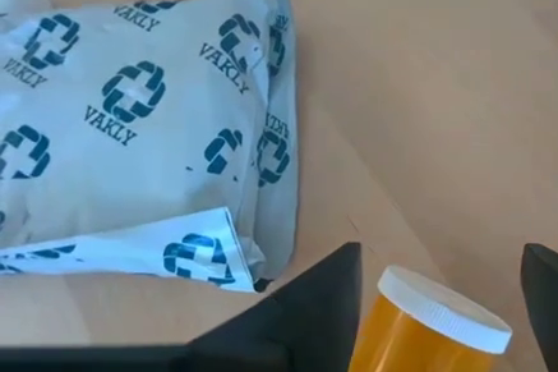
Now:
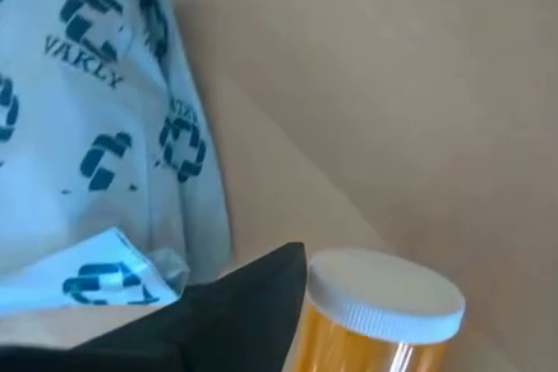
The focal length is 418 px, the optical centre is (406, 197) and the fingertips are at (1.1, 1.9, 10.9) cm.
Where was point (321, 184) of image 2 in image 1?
[387, 212]
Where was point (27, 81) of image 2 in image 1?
[178, 73]
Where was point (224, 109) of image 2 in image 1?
[312, 134]
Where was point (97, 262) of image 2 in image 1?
[200, 234]
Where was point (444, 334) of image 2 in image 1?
[495, 347]
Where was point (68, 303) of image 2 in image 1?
[157, 269]
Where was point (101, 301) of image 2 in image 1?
[186, 271]
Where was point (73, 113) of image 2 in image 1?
[209, 106]
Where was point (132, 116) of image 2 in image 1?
[246, 120]
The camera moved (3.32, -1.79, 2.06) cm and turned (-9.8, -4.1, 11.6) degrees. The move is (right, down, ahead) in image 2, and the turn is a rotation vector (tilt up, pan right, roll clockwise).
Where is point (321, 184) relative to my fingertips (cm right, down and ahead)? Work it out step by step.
Same point in image 1: (387, 212)
Lens distortion: small
With the camera's turn undone = (387, 212) rotated by (9.8, 4.1, -11.6) degrees = (413, 141)
Disparity in x = 413 − 321 = 92 px
Pixels from centre = 413 − 406 = 7 px
Depth = (focal length × move right − pixels from centre × move ahead) / disparity = (418 × 3.32 − 7 × 2.06) / 92 = (1387.76 − 14.42) / 92 = 1373.34 / 92 = 14.9 cm
Right of the camera = (x − centre x) × depth / focal length = (321 − 406) × 14.9 / 418 = -3.0 cm
Down from the camera = (y − centre y) × depth / focal length = (184 − 197) × 14.9 / 418 = -0.5 cm
Offset = (right, down, depth) − fingertips = (-3.0, -0.5, 14.9) − (1.1, 1.9, 10.9) = (-4.1, -2.4, 4.0) cm
Is that point where the fingertips would close? no
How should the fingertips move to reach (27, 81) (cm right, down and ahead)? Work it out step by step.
Same point in image 1: (178, 73)
Lens distortion: small
With the camera's turn undone = (178, 73) rotated by (9.8, 4.1, -11.6) degrees = (176, 45)
Disparity in x = 176 − 27 = 149 px
Pixels from centre = 176 − 406 = -230 px
Depth = (focal length × move right − pixels from centre × move ahead) / disparity = (418 × 3.32 − (-230) × 2.06) / 149 = (1387.76 − (-473.8)) / 149 = 1861.56 / 149 = 12.5 cm
Right of the camera ≈ -11.5 cm
Down from the camera ≈ -3.5 cm
Offset = (right, down, depth) − fingertips = (-11.5, -3.5, 12.5) − (1.1, 1.9, 10.9) = (-12.6, -5.4, 1.6) cm
Is that point where the fingertips would close? no
